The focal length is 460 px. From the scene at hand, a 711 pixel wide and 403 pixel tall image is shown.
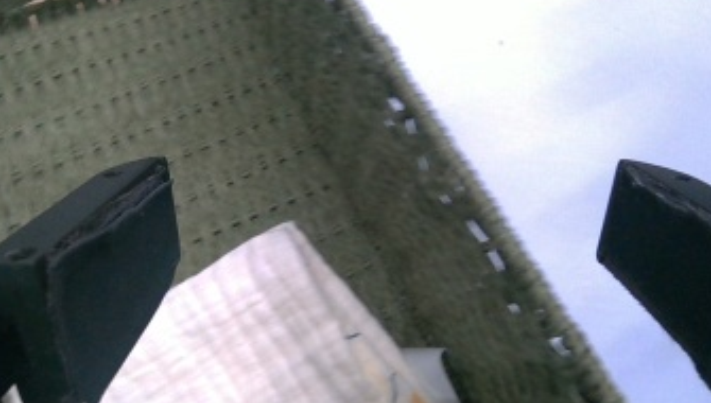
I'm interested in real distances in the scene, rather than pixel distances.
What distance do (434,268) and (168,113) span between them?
6.96 inches

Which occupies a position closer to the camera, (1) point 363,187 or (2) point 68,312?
(2) point 68,312

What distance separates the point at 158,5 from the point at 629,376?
0.347 meters

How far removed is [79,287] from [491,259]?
10.6 centimetres

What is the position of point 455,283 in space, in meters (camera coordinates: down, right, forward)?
(0.029, 0.036, 0.167)

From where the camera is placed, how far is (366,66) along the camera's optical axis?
0.536 feet

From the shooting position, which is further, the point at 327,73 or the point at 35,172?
the point at 35,172

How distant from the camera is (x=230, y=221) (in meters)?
0.239

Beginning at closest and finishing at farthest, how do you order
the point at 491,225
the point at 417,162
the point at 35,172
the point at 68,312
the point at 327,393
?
the point at 68,312
the point at 491,225
the point at 417,162
the point at 327,393
the point at 35,172

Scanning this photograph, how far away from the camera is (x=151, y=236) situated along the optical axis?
0.084m

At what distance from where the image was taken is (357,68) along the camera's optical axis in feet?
0.559

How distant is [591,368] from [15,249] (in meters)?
0.124

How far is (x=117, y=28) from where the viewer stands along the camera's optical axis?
11.01 inches

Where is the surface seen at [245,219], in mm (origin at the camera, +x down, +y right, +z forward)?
(9, -57, 240)

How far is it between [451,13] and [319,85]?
0.492 ft

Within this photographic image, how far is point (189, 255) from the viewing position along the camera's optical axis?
9.08 inches

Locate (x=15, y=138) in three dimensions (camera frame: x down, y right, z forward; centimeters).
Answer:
(-3.4, -18.4, 24.6)

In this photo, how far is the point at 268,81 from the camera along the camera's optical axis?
27.5 centimetres

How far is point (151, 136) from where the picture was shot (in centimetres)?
25.4

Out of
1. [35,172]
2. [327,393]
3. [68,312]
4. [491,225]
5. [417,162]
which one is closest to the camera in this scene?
[68,312]

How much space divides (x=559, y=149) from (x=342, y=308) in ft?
0.560

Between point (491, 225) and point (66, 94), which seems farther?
point (66, 94)

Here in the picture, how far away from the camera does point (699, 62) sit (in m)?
0.323
